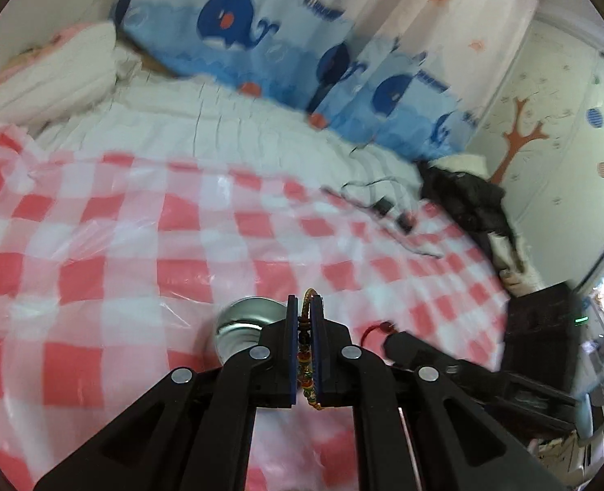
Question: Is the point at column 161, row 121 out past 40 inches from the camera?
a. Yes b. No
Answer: b

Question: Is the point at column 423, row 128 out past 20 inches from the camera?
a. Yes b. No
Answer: a

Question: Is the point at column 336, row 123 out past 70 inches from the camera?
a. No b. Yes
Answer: a

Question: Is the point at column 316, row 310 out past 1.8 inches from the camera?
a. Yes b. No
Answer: a

